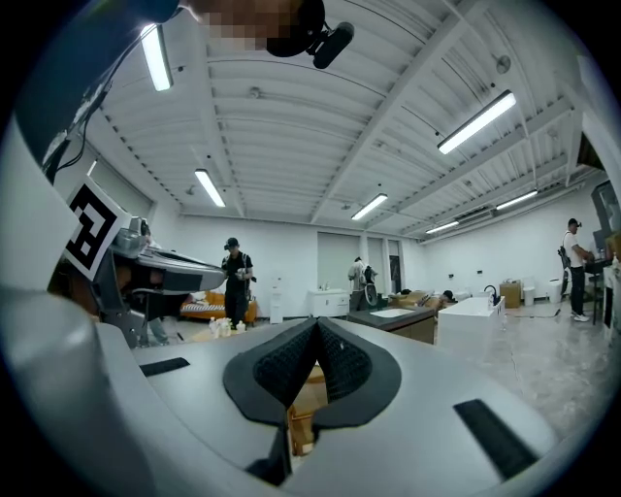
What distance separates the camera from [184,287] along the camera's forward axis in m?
0.122

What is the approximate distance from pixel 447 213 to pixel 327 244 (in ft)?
12.238

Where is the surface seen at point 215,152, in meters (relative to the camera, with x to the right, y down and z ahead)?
(-1.397, -1.315, 1.577)

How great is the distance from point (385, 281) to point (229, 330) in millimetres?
4856

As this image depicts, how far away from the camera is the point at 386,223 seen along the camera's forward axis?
4.570 meters

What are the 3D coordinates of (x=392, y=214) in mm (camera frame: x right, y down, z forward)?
(1981, -900, 3576)

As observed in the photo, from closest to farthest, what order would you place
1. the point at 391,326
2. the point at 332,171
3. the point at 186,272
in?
the point at 186,272 < the point at 391,326 < the point at 332,171

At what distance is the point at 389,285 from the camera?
4.686 meters

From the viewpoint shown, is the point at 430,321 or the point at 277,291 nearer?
the point at 430,321

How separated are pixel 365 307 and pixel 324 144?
314.6 centimetres

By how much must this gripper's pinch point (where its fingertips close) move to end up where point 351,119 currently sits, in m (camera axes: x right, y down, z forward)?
(0.414, -1.571, 1.280)

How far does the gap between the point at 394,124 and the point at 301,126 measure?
1.156m

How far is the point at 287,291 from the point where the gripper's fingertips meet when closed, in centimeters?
386.0

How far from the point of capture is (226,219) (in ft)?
11.981

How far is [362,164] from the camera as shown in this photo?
2.137 meters

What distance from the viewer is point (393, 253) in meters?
5.151

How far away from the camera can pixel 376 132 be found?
4.426 feet

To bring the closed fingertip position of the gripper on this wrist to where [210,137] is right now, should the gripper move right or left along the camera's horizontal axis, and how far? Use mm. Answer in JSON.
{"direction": "left", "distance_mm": 1310}

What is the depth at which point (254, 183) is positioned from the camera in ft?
8.630

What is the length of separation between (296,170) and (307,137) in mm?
702

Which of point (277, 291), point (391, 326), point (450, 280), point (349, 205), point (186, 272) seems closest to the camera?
point (186, 272)

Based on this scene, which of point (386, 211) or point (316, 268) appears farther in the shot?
point (316, 268)

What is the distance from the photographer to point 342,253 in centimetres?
451.7

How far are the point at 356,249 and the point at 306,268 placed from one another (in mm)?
1813

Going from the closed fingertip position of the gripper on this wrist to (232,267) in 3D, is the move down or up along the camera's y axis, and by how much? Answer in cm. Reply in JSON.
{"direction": "down", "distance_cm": 24.4}

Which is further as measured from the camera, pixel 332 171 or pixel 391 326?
pixel 332 171

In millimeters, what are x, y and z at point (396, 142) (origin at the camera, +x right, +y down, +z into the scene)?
(1093, -1466, 1625)
